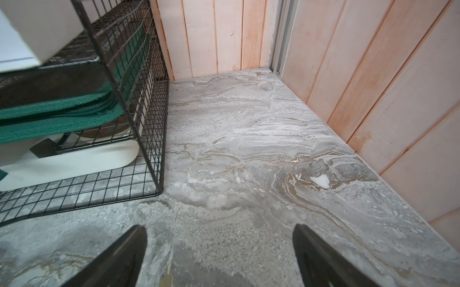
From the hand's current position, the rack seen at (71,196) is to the left.
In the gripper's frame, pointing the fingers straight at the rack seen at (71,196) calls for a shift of 7.7 inches to the left and 2.5 inches down.
